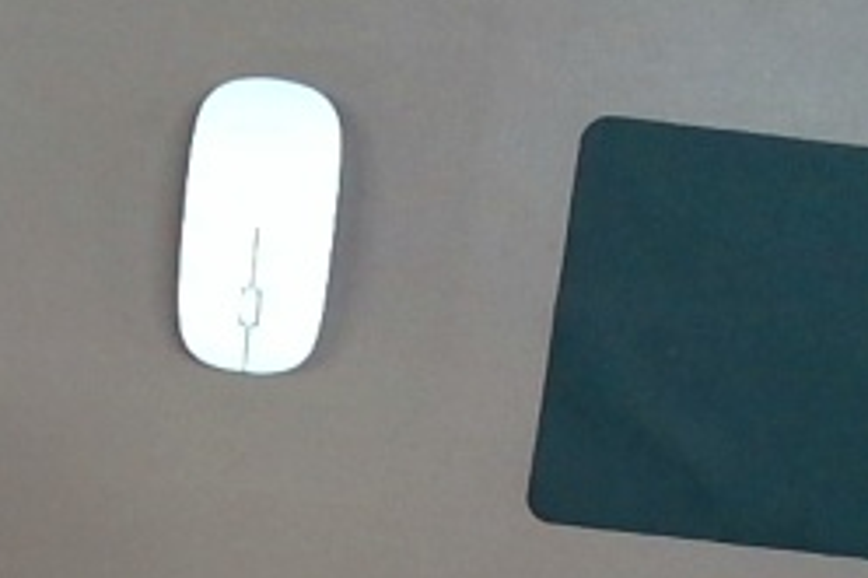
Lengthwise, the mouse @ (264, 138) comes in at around 11 cm.
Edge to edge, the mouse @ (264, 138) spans 6 cm.
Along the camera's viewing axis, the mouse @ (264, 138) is 52 cm out.
